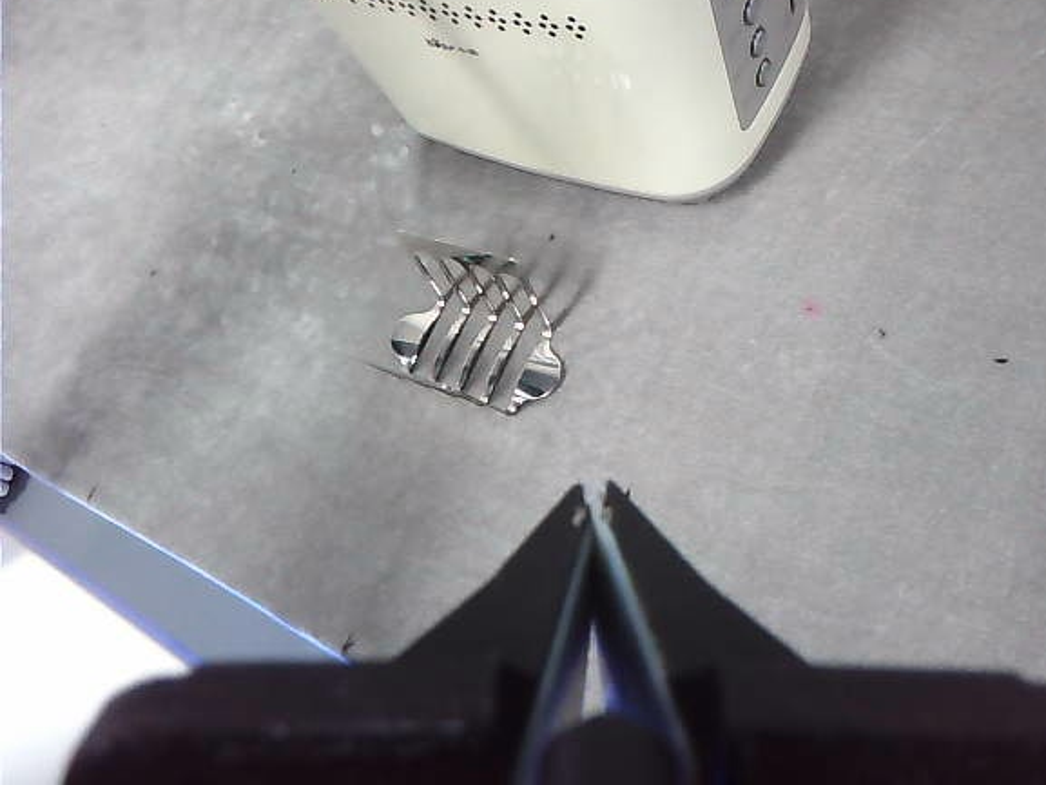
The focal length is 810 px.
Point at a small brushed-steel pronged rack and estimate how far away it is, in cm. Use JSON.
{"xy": [474, 348], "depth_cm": 47.3}
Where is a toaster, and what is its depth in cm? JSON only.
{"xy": [613, 51], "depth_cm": 35.3}
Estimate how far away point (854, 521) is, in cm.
37.2
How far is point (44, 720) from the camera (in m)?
0.465
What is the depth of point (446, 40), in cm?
39.7
